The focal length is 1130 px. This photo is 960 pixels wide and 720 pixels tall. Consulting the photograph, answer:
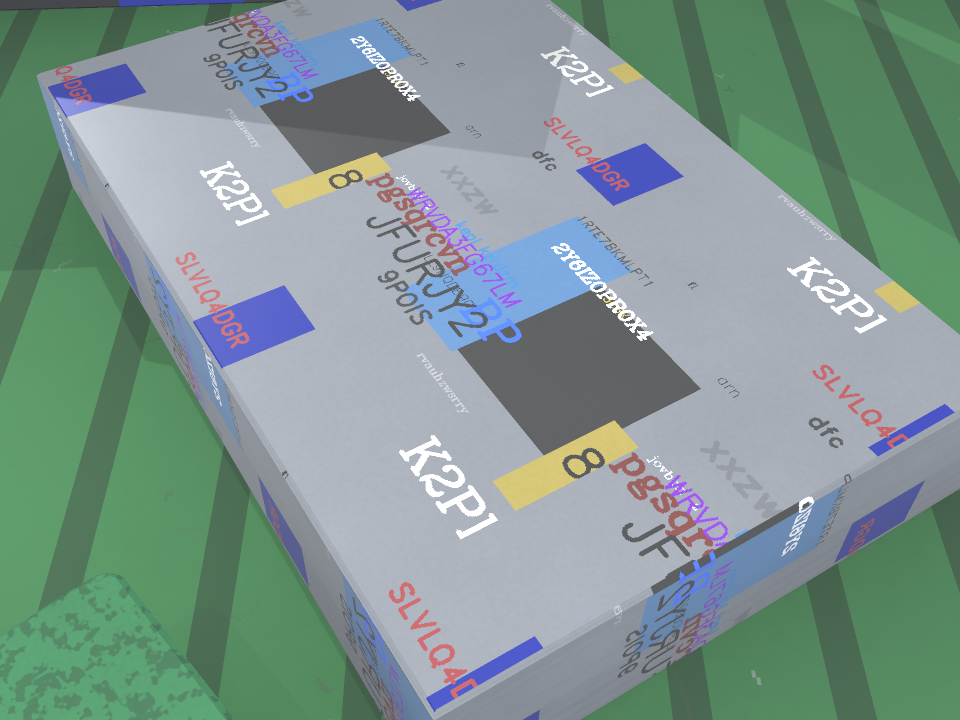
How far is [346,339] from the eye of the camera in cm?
18.5

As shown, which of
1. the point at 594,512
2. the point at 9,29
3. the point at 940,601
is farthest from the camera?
the point at 9,29

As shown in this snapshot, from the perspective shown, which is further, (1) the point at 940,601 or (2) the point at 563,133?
(2) the point at 563,133

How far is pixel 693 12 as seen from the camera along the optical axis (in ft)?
1.021

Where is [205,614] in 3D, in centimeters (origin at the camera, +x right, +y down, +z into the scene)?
(-4.5, 4.2, 18.6)

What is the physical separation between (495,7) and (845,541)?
140 mm

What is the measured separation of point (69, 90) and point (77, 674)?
13.0cm

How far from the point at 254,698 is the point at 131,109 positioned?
120 mm

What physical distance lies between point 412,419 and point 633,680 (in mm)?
53

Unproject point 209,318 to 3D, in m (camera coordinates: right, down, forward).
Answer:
(-0.045, -0.007, 0.188)

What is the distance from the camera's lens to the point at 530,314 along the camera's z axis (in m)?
0.190

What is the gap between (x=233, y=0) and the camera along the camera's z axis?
1.014 ft

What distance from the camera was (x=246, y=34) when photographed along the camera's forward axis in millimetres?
245

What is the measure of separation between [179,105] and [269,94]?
0.059 ft

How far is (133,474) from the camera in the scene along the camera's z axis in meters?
0.204

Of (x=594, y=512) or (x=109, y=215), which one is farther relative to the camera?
(x=109, y=215)

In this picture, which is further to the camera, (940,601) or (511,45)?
(511,45)

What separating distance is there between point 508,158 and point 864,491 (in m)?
0.091

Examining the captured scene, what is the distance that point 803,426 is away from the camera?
174 millimetres

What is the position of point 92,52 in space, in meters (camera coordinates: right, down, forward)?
(-0.101, -0.080, 0.294)

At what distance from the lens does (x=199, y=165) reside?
215 millimetres

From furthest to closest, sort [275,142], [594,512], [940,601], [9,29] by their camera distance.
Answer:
[9,29]
[275,142]
[940,601]
[594,512]

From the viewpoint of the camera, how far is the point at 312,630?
18.4 cm
